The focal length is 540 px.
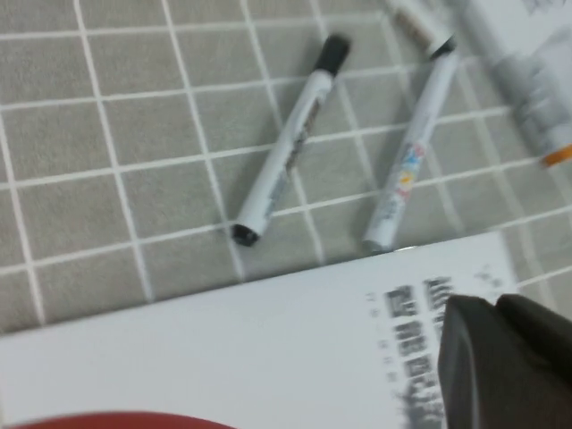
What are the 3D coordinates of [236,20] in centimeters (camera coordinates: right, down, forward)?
(-2.6, -12.0, 32.4)

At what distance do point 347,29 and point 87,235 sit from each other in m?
0.206

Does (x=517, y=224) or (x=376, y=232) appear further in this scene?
(x=517, y=224)

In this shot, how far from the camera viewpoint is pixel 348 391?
0.280 m

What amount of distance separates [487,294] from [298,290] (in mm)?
120

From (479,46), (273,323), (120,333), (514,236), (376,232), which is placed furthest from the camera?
(479,46)

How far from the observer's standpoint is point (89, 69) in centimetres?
28.6

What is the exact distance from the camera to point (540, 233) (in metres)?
0.354

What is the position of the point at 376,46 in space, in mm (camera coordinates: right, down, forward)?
(62, -114, 352)

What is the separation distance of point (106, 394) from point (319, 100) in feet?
0.624

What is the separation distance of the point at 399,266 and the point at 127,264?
0.149 metres

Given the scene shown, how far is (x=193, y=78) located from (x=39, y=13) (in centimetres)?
8.4

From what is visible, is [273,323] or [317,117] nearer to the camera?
[273,323]

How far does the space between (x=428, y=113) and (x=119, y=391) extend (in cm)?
23.5

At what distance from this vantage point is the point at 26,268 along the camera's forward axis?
252 mm

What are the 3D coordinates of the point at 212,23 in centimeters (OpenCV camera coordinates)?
(-4.0, -11.6, 31.7)

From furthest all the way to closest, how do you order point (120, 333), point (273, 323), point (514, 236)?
point (514, 236) > point (273, 323) > point (120, 333)

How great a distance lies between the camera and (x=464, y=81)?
36.6 centimetres

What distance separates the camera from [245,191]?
29.6cm

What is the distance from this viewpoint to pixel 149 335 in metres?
0.257

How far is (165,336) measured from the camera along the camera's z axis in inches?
10.19

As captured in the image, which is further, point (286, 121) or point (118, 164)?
point (286, 121)

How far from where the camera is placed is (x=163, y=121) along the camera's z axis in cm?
29.1
